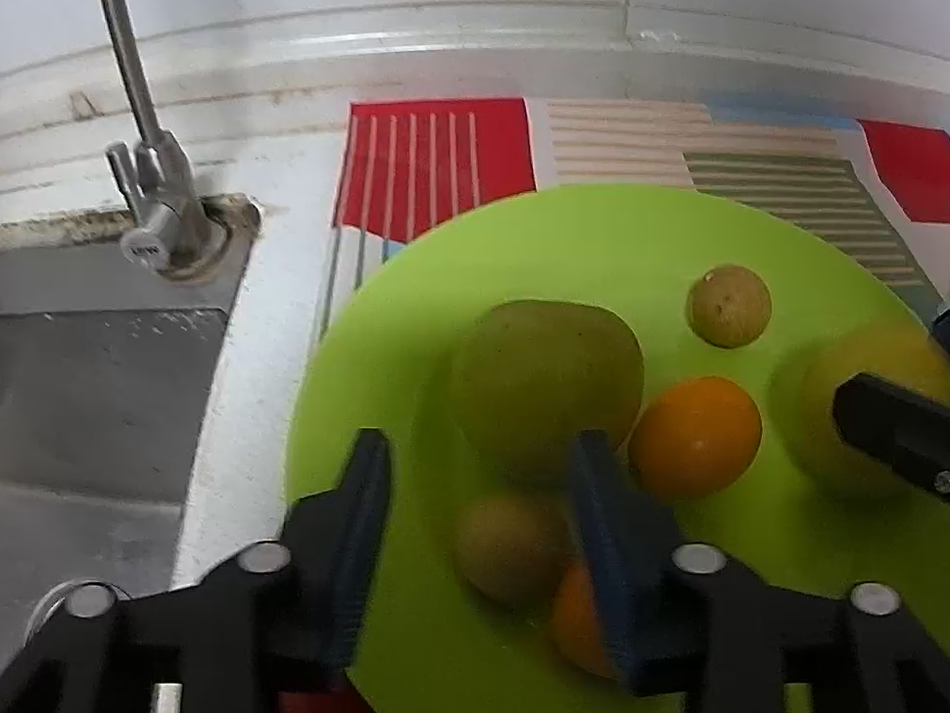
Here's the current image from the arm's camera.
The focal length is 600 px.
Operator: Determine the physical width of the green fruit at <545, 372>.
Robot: roughly 4.7 centimetres
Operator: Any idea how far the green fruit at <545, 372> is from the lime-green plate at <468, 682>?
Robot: roughly 7.4 centimetres
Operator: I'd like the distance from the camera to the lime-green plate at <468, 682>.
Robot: roughly 11.4 centimetres
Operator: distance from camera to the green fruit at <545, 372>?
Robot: roughly 13.7 centimetres
